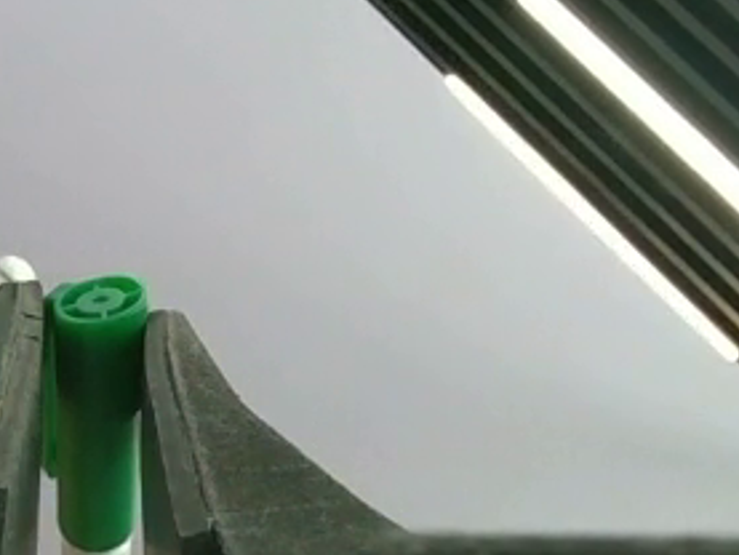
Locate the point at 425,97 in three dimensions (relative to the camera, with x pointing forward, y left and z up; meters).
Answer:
(0.931, -0.040, 0.142)

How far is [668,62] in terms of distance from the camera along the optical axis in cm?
288.5

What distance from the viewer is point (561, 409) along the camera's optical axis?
3.010 ft

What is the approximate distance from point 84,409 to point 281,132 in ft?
2.542

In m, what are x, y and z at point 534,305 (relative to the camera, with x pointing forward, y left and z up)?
(0.926, -0.118, -0.019)

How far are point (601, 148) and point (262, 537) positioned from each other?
3.395m

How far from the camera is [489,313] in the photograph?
916 mm

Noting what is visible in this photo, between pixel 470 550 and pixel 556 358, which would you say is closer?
pixel 470 550

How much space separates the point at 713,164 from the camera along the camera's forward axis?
120.46 inches

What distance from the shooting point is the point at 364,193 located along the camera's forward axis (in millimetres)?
909

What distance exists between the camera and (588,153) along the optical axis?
3.456 meters

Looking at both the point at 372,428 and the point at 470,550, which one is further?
the point at 372,428

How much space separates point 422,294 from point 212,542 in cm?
83.6

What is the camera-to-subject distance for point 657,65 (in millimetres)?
2908

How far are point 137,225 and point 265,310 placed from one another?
0.380 ft

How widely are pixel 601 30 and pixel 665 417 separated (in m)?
2.162

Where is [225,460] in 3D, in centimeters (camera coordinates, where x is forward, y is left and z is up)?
(9.3, 1.2, -1.4)

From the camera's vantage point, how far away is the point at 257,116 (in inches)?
35.34

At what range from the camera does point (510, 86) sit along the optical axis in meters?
3.473

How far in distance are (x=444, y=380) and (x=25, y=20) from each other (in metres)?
0.423
